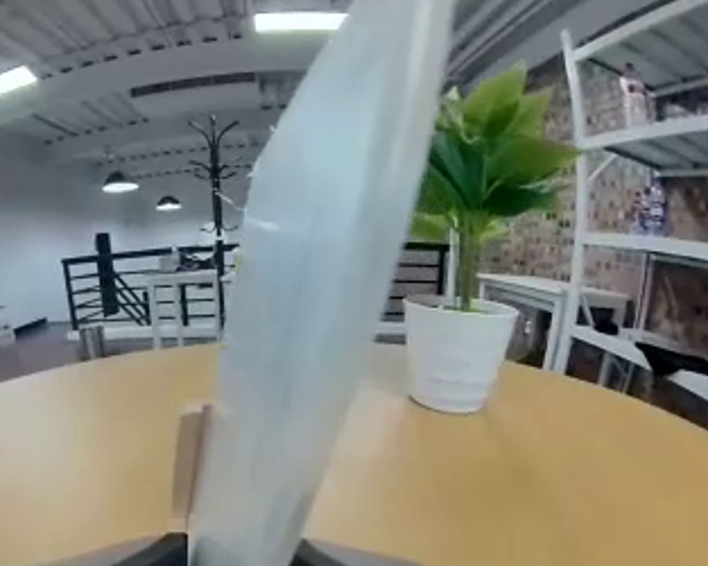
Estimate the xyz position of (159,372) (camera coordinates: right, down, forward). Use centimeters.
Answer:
(-23.7, 10.4, 36.3)

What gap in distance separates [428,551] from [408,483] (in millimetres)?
58

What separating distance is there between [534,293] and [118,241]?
5.102 m

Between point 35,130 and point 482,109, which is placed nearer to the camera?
point 482,109

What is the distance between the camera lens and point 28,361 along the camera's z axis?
224.8 cm

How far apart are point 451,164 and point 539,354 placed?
2352 millimetres

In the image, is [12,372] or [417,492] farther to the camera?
[12,372]

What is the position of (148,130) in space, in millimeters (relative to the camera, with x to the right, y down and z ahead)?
(-2704, -2342, 4246)

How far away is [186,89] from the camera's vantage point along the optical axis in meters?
3.143

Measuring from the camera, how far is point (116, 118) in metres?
3.973

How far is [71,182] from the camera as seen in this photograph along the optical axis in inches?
162.01

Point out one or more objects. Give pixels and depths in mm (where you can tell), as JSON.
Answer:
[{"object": "clear sheet", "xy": [313, 236]}, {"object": "white pot", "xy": [458, 349], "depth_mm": 299}]

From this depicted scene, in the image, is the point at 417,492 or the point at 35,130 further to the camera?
the point at 35,130

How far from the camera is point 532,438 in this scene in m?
0.271

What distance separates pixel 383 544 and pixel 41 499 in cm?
20.7

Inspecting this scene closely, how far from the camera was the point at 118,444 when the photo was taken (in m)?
0.195

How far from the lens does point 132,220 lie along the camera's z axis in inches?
172.82

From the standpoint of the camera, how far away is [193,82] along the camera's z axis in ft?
10.334
